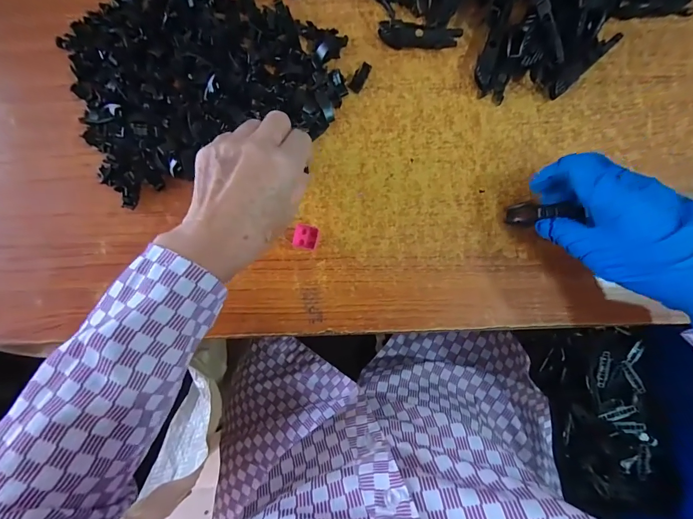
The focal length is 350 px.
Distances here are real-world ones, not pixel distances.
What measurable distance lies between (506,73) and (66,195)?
414mm

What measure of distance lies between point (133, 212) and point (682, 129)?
0.513 metres

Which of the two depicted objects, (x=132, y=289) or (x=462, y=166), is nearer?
(x=132, y=289)

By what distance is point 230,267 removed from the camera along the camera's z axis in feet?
0.794

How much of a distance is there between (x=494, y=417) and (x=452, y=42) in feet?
1.228

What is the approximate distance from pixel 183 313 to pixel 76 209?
196 millimetres

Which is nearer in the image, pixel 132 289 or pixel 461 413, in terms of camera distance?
pixel 132 289

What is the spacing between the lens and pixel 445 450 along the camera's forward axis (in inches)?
11.01

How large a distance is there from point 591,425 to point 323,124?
0.800m

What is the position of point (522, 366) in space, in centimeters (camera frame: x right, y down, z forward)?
(21.3, 12.9, 42.7)

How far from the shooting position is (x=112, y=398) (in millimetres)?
205

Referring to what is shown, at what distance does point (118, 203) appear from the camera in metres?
0.324

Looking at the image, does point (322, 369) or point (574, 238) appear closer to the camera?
point (574, 238)

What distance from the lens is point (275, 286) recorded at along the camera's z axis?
330mm

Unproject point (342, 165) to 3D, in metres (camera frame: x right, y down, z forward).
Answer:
(-0.004, -0.088, 0.332)

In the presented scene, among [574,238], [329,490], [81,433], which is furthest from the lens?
[574,238]

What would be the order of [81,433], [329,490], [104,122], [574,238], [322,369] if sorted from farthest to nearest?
1. [322,369]
2. [104,122]
3. [574,238]
4. [329,490]
5. [81,433]

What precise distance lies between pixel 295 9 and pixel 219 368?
0.439 meters

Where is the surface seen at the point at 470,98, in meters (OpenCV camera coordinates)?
(0.117, -0.152, 0.333)

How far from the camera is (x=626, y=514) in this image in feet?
2.399

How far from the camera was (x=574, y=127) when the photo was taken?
329 mm

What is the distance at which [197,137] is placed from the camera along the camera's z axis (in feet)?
1.046

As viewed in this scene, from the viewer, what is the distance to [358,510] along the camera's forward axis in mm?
212
